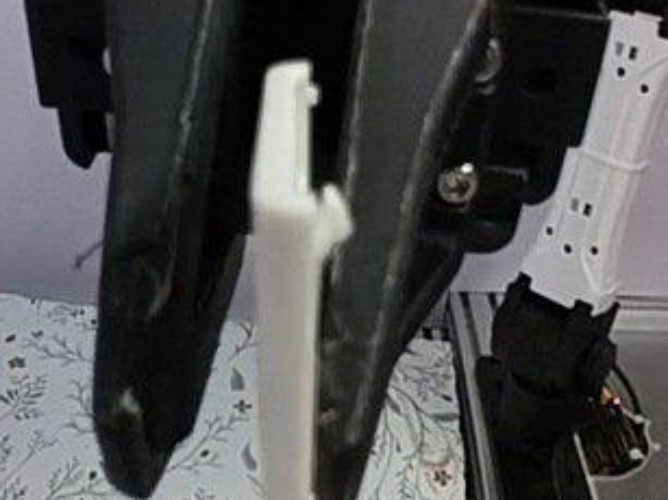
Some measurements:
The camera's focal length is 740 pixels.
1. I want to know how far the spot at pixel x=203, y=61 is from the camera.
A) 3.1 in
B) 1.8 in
A
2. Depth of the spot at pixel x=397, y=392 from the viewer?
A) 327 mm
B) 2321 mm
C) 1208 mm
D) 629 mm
D
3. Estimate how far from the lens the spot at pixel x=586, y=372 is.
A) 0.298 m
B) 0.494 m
B
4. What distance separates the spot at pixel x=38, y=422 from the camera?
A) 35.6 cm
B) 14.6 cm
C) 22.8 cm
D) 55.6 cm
D
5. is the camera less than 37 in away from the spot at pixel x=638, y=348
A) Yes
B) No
A
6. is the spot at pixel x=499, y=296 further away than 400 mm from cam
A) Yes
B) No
A
